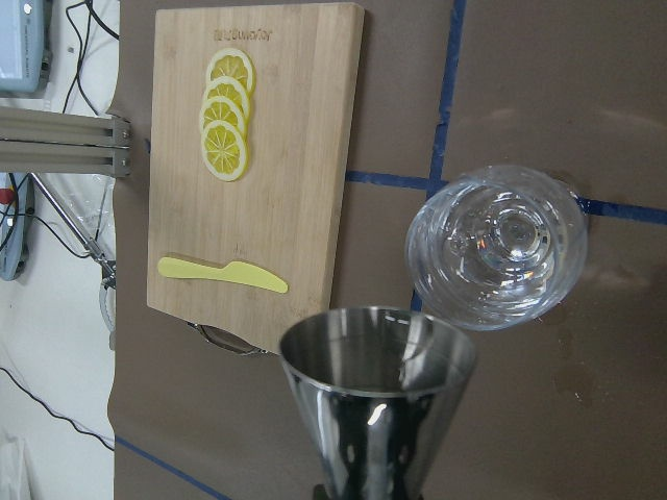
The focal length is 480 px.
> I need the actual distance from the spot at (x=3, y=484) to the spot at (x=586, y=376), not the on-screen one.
115.7 centimetres.
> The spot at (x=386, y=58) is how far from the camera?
41.3 centimetres.
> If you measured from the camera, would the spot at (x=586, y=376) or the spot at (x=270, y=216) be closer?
The spot at (x=586, y=376).
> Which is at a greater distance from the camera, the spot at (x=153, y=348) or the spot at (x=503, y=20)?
The spot at (x=153, y=348).
